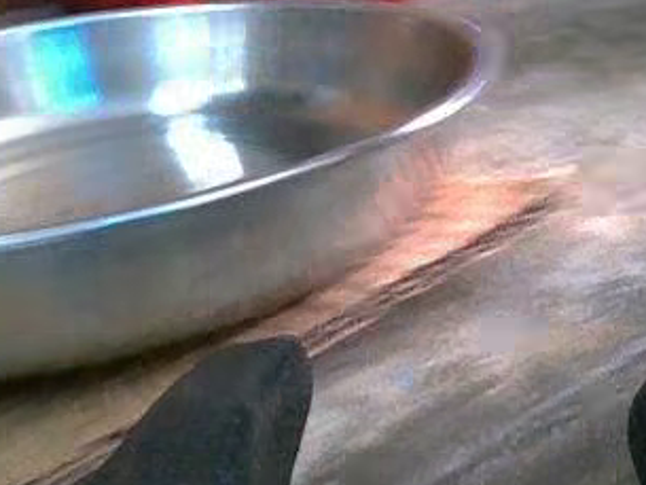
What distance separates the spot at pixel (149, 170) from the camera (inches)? Approx. 9.8 in.
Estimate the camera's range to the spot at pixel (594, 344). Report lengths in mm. Approx. 154 mm.
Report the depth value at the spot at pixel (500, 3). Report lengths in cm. Approx. 48.3 cm.
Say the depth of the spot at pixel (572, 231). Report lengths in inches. Approx. 7.8 in.
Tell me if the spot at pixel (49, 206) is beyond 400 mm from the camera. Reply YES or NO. NO.
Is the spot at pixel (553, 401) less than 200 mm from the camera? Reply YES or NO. YES.
